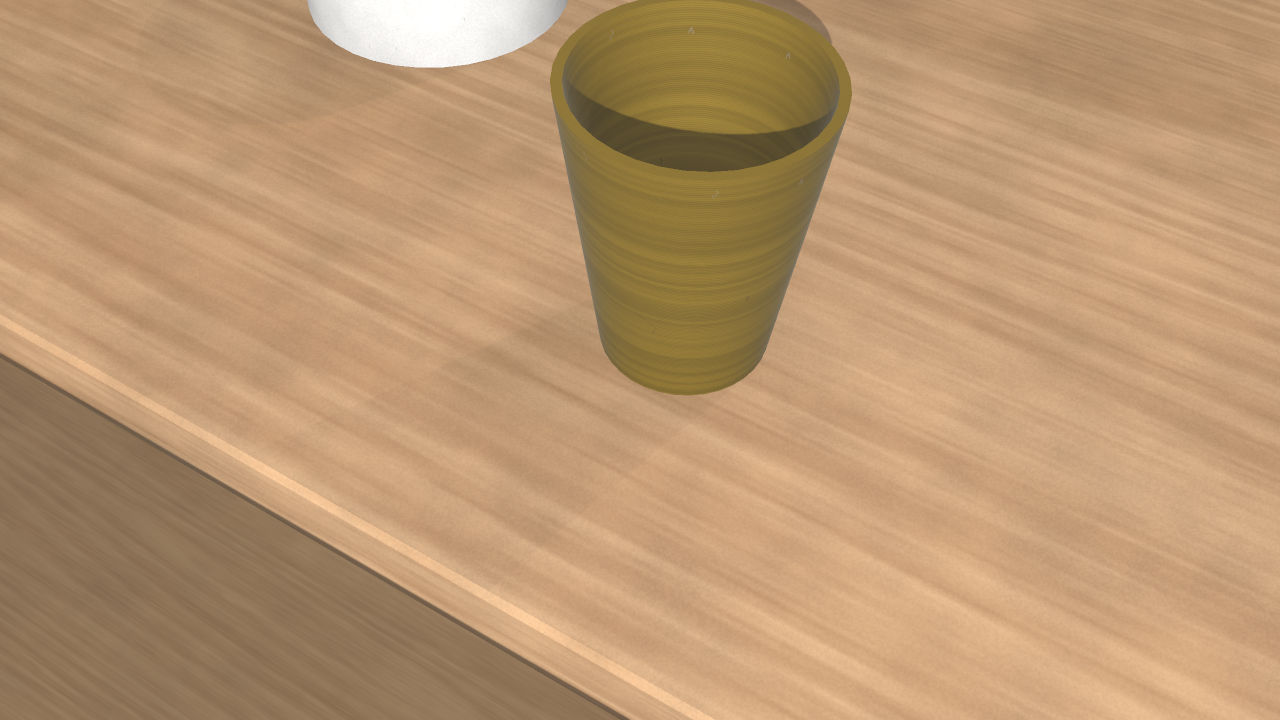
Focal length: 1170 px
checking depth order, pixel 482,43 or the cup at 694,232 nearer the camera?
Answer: The cup at 694,232.
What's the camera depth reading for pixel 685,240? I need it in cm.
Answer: 28.8 centimeters.
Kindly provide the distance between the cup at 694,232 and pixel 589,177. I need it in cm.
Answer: 2.9 centimeters.
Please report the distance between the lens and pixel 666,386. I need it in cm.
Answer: 34.6 centimeters.
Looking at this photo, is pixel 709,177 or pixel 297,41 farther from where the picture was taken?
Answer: Pixel 297,41.
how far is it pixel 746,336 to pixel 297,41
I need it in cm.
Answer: 23.9 centimeters.
